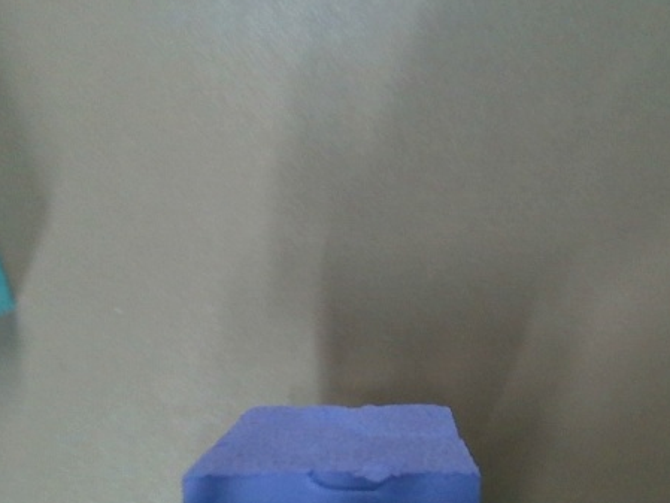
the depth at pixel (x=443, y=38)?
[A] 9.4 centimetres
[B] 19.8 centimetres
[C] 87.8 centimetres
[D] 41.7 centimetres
B
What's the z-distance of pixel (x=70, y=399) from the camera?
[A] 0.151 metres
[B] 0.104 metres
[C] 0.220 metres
C
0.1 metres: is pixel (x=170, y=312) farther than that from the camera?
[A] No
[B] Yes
B
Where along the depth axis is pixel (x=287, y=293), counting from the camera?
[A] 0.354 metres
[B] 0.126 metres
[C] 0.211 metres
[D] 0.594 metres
C
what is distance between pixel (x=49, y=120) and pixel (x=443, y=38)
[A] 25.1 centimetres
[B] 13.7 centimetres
B
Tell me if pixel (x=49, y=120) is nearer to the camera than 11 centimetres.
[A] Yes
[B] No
B
